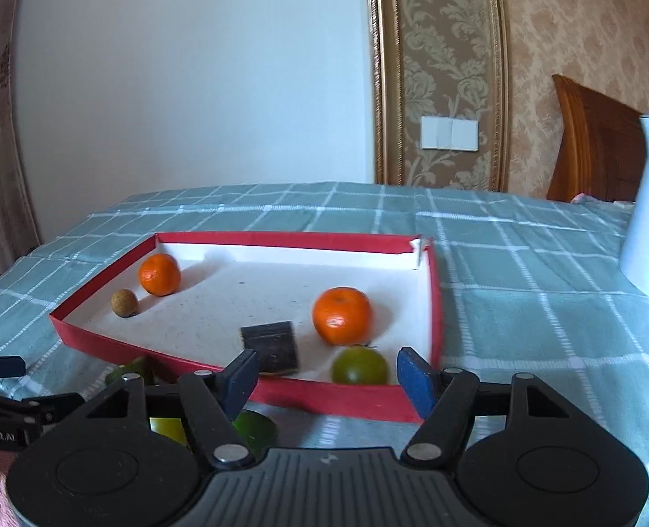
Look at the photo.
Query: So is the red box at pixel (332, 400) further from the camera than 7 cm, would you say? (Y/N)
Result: Y
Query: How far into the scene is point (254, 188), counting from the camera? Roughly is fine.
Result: 68 cm
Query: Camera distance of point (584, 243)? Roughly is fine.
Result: 38 cm
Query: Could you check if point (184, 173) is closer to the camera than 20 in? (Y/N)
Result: N
